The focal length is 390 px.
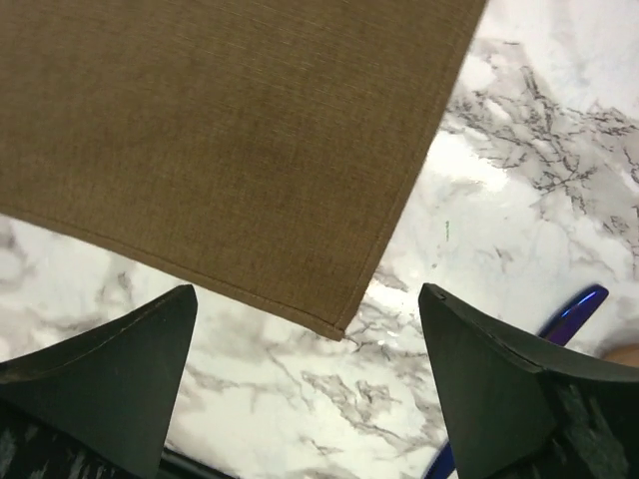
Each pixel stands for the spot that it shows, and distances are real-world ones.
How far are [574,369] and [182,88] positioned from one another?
25.0 centimetres

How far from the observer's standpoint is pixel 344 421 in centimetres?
29.9

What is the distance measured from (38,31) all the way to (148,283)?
17.5 cm

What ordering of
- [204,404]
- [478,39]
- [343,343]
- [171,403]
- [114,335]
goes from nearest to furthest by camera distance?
[114,335]
[171,403]
[478,39]
[343,343]
[204,404]

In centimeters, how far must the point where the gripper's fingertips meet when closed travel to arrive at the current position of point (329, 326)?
13.8

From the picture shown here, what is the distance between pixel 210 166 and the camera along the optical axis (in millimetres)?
256

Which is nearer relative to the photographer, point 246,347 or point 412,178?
point 412,178

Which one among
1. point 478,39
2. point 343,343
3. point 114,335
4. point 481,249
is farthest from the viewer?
point 343,343

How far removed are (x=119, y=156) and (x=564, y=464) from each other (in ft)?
0.909

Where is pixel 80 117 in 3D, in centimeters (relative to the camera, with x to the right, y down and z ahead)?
(-15.7, -8.1, 25.2)

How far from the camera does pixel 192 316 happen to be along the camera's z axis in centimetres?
14.1

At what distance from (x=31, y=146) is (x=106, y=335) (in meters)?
0.235

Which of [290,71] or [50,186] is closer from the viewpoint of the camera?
[290,71]

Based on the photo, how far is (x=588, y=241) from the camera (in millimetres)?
252

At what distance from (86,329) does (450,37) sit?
32.6cm

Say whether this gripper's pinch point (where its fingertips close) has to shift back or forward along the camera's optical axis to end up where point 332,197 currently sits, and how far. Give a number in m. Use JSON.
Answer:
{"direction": "forward", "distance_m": 0.109}

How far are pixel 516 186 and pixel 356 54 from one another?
0.129 m

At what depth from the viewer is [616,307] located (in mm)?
261

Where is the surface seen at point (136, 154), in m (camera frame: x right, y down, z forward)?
(-0.123, -0.058, 0.257)

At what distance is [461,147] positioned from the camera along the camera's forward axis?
244 mm

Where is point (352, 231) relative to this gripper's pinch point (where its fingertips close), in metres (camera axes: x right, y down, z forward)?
(0.027, -0.027, 0.113)

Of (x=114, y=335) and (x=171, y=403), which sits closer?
(x=114, y=335)

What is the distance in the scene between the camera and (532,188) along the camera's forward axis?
0.246 m

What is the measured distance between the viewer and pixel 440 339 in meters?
0.122

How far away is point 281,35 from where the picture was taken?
234mm

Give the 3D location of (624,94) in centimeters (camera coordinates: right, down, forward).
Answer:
(17.9, -8.7, 22.9)

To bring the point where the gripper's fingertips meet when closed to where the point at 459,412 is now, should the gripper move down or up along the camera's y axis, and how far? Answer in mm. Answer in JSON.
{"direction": "down", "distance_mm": 27}
